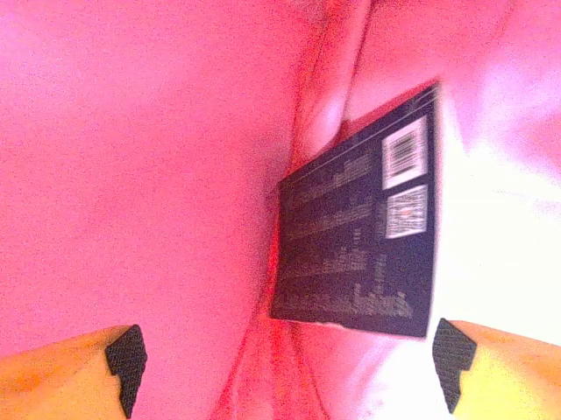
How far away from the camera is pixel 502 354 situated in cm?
6.9

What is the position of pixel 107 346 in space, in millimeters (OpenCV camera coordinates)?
(-38, 30, 76)

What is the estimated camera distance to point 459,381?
80 millimetres

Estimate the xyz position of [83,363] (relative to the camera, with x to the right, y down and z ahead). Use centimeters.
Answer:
(-3.9, 3.0, 6.9)

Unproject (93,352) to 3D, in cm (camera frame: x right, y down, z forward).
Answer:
(-4.0, 2.9, 7.3)

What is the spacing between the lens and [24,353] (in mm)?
73

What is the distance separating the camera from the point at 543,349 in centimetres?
7.1

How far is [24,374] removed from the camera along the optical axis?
0.069 meters

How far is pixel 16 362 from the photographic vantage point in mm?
70

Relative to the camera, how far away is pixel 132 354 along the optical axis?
0.288ft

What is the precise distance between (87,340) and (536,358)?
9.7 cm

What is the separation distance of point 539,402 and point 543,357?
1.7cm

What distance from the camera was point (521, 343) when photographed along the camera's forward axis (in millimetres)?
74

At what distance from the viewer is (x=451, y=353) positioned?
3.27 inches
